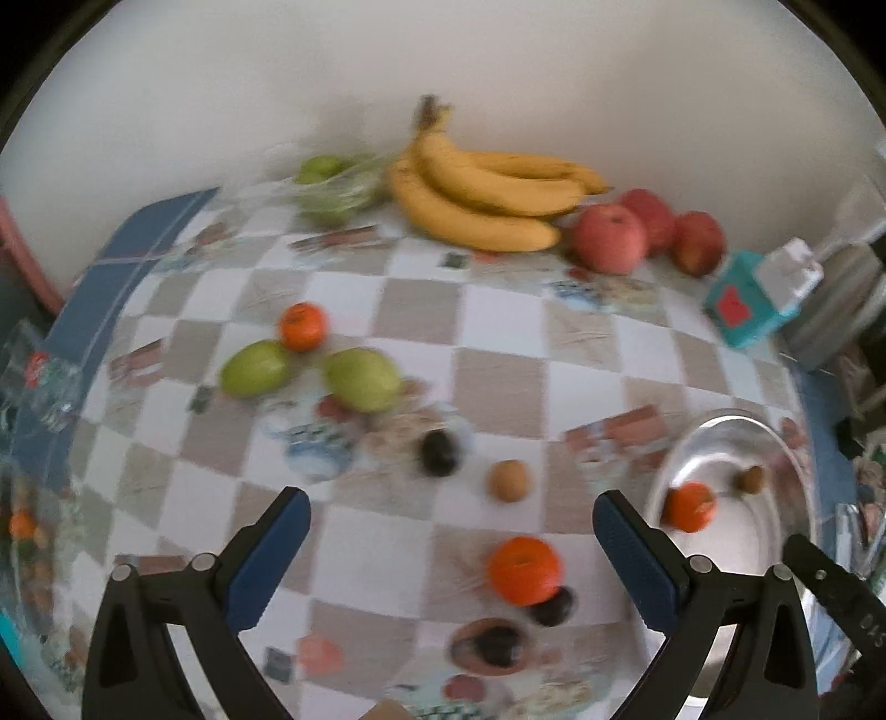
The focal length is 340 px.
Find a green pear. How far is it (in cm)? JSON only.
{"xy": [364, 378], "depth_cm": 20.0}
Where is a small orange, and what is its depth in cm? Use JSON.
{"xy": [524, 571], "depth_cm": 15.5}
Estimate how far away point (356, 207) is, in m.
0.30
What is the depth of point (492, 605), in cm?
17.4
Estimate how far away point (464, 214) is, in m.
0.28
